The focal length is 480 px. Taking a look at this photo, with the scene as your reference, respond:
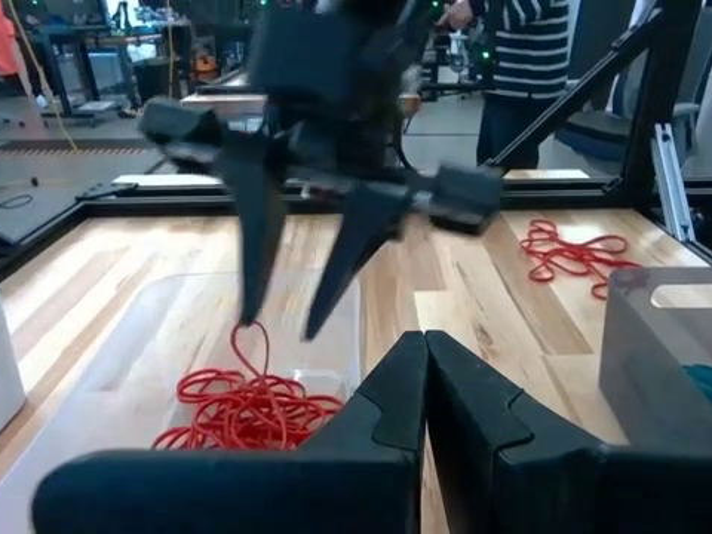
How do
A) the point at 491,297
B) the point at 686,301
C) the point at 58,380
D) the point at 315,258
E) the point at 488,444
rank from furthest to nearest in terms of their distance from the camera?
the point at 315,258
the point at 491,297
the point at 58,380
the point at 686,301
the point at 488,444

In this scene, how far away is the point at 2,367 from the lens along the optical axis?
1.022ft

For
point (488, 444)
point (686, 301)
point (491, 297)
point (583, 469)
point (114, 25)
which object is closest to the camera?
point (583, 469)

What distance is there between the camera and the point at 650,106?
0.561 metres

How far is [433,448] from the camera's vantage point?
91mm

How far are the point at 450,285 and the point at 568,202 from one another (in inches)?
10.89

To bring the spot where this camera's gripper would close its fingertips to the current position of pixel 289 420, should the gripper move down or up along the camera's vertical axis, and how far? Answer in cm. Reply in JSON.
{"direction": "down", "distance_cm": 7.6}

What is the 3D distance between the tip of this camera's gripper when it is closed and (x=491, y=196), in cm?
12.8

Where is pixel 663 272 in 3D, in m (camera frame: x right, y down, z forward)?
(0.208, 0.004, 0.310)

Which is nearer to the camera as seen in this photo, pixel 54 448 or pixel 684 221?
pixel 54 448

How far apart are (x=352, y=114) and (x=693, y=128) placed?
8.944 ft

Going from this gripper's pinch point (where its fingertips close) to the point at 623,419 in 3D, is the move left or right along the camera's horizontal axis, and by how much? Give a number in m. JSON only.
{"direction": "right", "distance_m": 0.151}

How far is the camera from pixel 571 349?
1.202ft

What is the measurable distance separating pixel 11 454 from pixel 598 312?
44.2 centimetres

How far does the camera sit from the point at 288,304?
17.43 inches

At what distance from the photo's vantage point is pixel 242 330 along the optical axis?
408mm

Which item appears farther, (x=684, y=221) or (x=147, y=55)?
(x=147, y=55)

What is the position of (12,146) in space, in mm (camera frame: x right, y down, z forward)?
(-3119, -1100, 4534)

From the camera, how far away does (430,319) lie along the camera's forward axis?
411 mm

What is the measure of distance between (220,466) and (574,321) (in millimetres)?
415

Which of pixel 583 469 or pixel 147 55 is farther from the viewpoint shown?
pixel 147 55

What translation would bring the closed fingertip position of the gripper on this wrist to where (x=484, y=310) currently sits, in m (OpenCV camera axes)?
(0.097, 0.019, 0.310)

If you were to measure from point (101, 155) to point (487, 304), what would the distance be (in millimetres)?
4449

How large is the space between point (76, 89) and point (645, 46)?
5609mm

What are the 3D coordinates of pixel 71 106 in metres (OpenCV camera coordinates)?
(-2.813, -1.598, 4.917)

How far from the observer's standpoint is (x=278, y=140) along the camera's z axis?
0.790 ft

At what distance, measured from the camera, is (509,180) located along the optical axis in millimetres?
681
